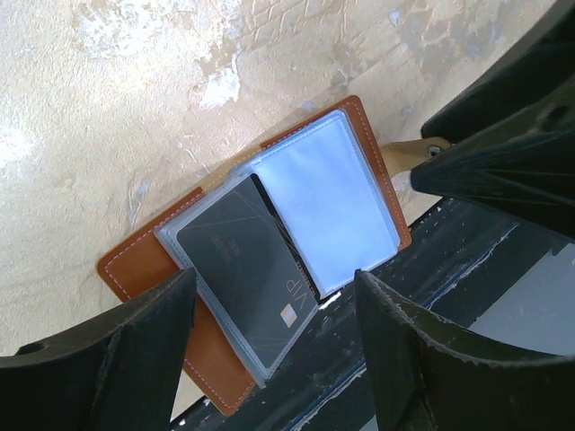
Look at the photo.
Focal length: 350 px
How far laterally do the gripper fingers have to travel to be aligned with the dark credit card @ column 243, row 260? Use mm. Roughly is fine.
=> left: 15
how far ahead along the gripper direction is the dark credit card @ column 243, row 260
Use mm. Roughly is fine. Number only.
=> 14
